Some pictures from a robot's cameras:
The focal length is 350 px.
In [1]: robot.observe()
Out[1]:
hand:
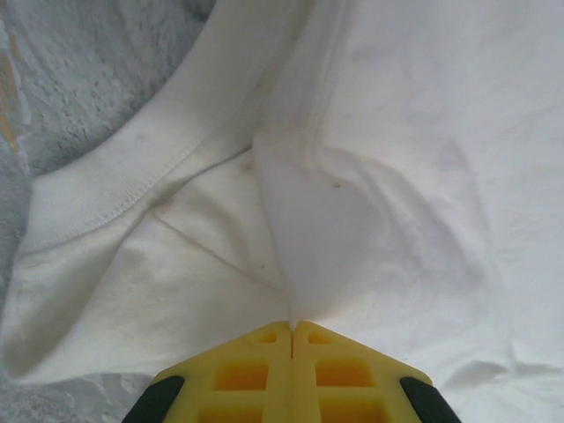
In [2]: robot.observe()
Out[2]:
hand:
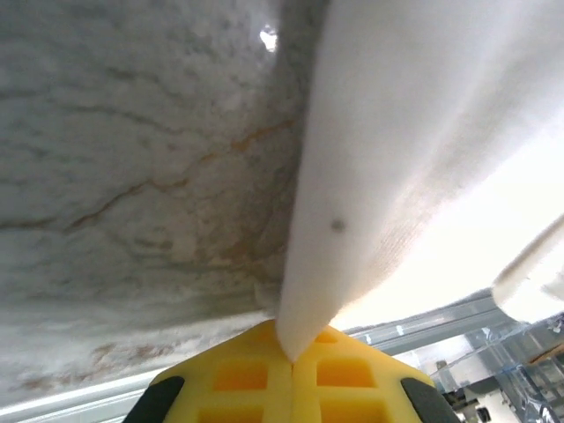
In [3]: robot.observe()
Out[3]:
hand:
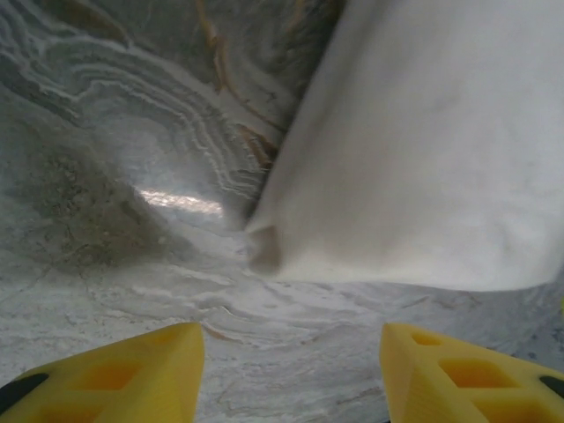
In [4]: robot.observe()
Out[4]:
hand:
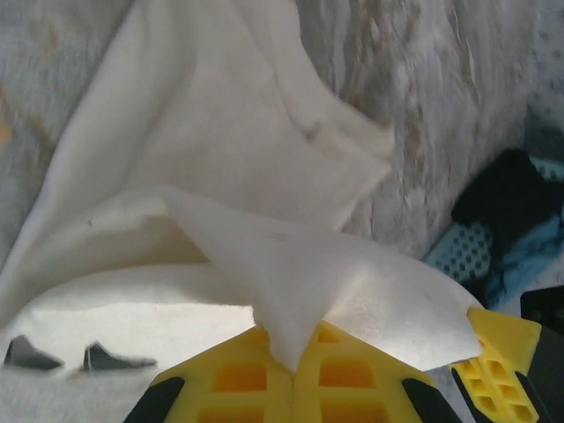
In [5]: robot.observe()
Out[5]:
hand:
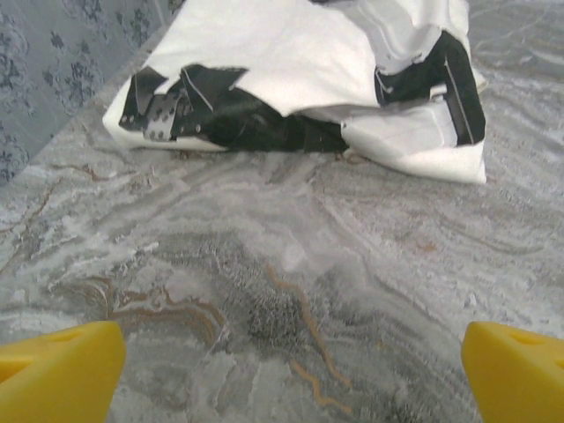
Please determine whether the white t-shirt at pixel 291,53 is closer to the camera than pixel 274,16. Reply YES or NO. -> YES.
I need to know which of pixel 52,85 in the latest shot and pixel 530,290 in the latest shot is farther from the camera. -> Pixel 52,85 in the latest shot.
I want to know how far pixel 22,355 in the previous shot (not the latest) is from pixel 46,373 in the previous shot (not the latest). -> Approx. 2.4 centimetres.
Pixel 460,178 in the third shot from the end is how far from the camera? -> Approx. 10.7 centimetres.
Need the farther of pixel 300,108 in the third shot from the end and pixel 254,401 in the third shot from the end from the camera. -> Pixel 254,401 in the third shot from the end.
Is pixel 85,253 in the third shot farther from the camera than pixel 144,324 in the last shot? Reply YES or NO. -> NO.
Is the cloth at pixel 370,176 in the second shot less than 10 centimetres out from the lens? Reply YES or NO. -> YES.
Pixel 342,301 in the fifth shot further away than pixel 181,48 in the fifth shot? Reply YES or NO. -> NO.
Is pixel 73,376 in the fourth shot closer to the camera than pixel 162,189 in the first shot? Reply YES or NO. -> NO.
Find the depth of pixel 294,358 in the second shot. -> Approx. 7.0 centimetres.
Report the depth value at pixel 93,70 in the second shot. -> Approx. 3.6 centimetres.
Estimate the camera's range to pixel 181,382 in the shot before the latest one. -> Approx. 6.2 centimetres.
